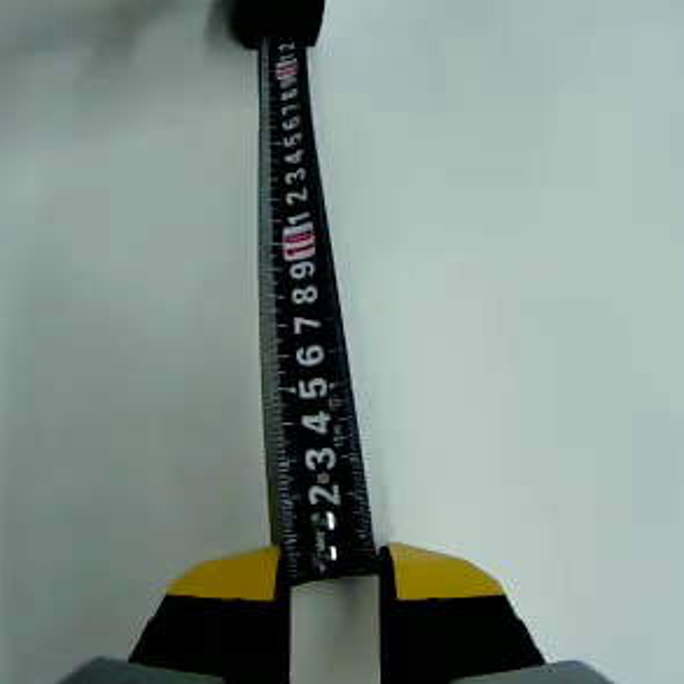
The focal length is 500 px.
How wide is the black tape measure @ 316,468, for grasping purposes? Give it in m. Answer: Roughly 0.024 m
